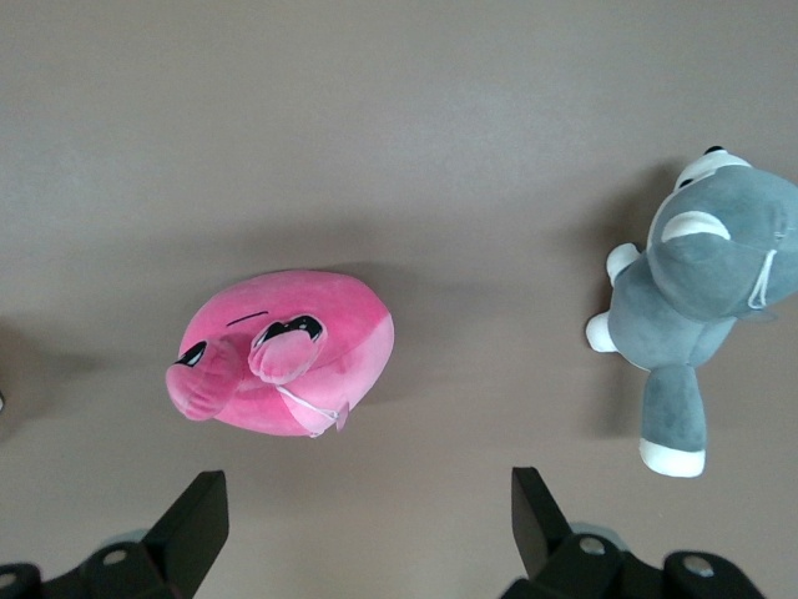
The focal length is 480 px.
**Which way is the toy at (718, 261) from the fingertips, left or right, and how far? Answer in a sentence.**
The side offset from the fingertips to the toy at (718, 261) works out to 23.5 cm right.

**Which way is the small pale pink plush from the fingertips, left or right, and how far? Answer in a sentence.**
The side offset from the fingertips to the small pale pink plush works out to 6.1 cm left.

**Compute the distance along the gripper's forward axis from the finger tips to the toy at (718, 261). Answer in a sentence.**
Along where the gripper points, the separation between its tips and the toy at (718, 261) is 17.9 cm.

**Forward distance along the gripper's axis, fingertips to the small pale pink plush? Answer in a sentence.**
The remaining forward travel before the fingers are even with the small pale pink plush is 14.9 cm.

**Where is the toy at (718, 261) vertically relative to where my hand is pointing, in the wrist camera image? Answer in a sentence.**
The up/down move of the end effector in its own frame that lines it up with the toy at (718, 261) is 6.7 cm up.

